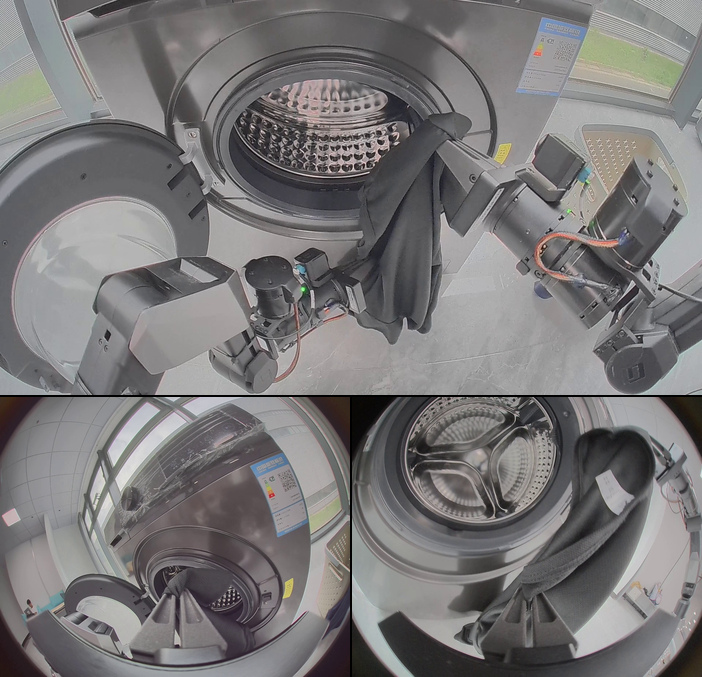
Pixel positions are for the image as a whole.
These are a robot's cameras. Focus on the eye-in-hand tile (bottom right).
What's the depth to the steel drum at 473,466?
Answer: About 0.25 m.
How long would a straight line from the spot at pixel 443,535 to the steel drum at 473,466 be?
Answer: About 0.30 m.
Depth of the spot at pixel 503,578 from the viewer?
Answer: About 0.19 m.
The spot at pixel 443,535 is how far from the camera?
Answer: About 0.09 m.
